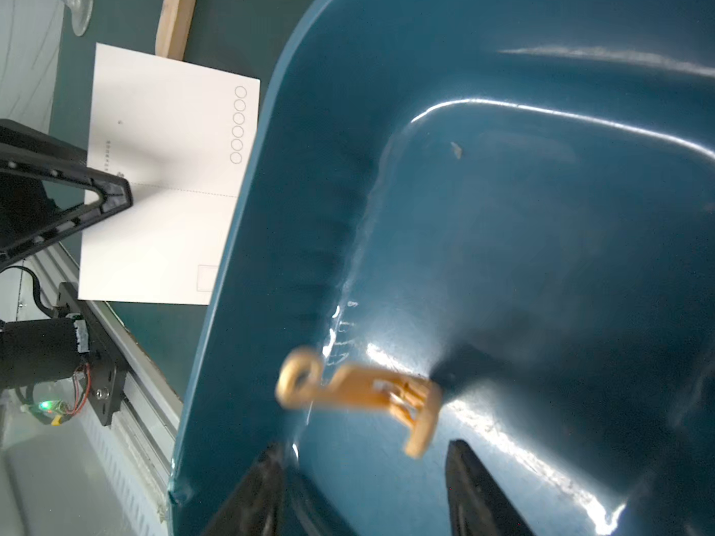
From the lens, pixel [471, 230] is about 14.3 centimeters away.
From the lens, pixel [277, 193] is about 14.1 centimeters away.
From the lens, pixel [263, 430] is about 18.1 centimeters away.
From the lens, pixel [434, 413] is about 14.3 centimeters away.
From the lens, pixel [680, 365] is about 10.5 centimeters away.
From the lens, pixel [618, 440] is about 11.3 centimeters away.
